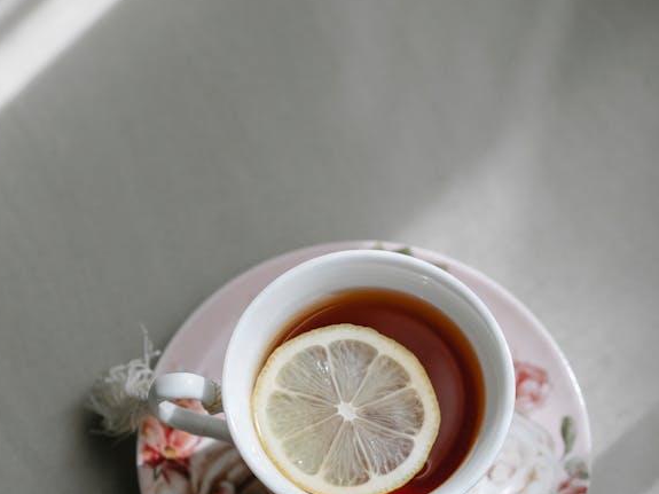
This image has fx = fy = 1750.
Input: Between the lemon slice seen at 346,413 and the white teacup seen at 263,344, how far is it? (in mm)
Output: 35
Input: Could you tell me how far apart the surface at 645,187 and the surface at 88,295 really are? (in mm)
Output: 210
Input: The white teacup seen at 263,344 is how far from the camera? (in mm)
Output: 558
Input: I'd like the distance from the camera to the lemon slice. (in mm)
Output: 550
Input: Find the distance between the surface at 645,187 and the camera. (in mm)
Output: 649
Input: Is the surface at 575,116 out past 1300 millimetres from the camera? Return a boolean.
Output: False
